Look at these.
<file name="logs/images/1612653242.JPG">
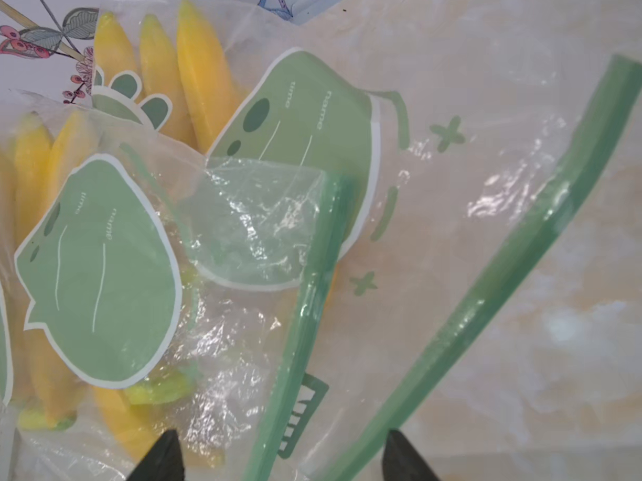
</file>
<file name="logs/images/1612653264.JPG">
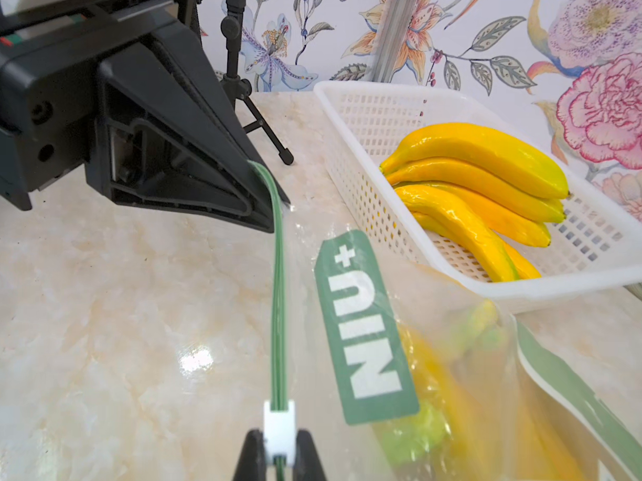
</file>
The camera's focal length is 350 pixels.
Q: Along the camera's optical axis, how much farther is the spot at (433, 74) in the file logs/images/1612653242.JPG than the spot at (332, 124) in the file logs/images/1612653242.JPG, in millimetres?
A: 131
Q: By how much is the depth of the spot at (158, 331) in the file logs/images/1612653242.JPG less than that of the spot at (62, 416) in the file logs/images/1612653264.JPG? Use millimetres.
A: 76
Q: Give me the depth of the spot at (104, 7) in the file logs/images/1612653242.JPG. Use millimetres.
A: 307
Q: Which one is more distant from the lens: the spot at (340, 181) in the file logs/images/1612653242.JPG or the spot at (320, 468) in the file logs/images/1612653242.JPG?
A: spot at (320, 468) in the file logs/images/1612653242.JPG
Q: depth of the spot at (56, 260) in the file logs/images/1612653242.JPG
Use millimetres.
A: 165
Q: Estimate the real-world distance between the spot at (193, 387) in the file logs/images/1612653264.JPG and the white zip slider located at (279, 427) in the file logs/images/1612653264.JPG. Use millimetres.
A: 213
